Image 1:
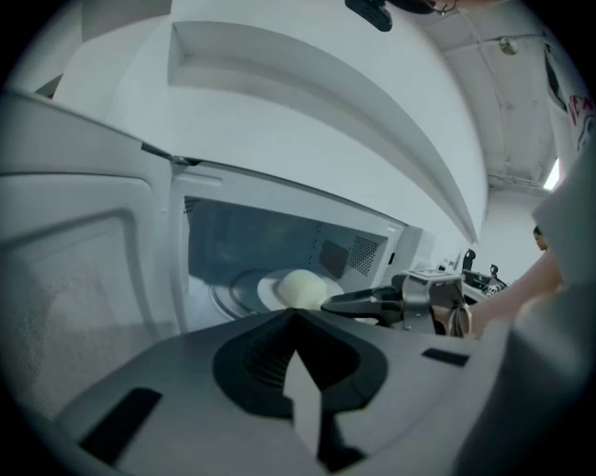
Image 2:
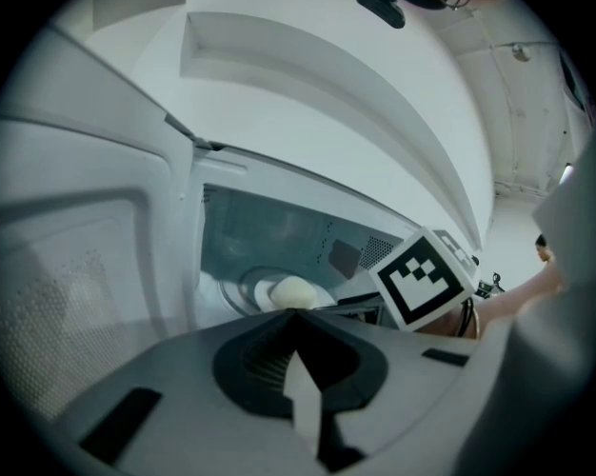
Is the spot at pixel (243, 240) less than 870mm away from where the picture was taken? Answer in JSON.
{"result": true}

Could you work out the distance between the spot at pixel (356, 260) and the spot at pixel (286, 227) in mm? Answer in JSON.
{"result_mm": 208}

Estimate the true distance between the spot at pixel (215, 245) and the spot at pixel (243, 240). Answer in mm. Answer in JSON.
{"result_mm": 75}

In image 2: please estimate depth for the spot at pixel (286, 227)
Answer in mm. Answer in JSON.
{"result_mm": 401}

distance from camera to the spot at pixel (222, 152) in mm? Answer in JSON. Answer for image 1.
{"result_mm": 367}

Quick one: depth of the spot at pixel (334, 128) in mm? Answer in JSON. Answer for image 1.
{"result_mm": 464}

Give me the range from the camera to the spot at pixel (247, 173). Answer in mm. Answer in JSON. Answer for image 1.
{"result_mm": 119}

